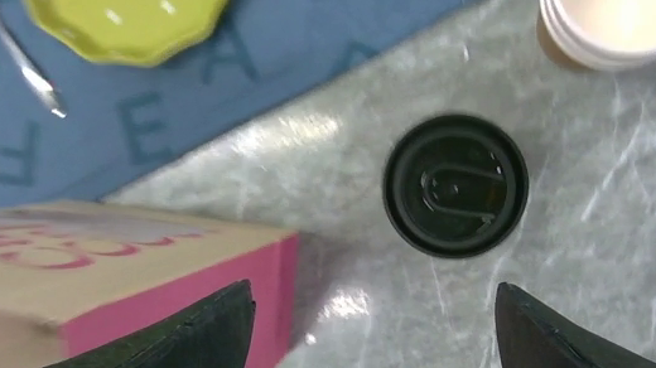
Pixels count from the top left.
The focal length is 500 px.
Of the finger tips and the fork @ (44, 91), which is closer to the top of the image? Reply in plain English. The fork @ (44, 91) is closer to the top edge than the finger tips.
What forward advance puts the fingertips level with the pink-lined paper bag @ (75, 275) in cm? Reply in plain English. Roughly 3.0 cm.
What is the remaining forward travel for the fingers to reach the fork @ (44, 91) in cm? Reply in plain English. That'd be 27.8 cm.
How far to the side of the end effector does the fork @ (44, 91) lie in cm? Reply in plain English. That's 29.1 cm to the left.
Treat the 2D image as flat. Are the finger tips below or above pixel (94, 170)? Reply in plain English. The finger tips appear below pixel (94, 170) in the 2D image.
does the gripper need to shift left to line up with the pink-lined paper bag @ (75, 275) Yes.
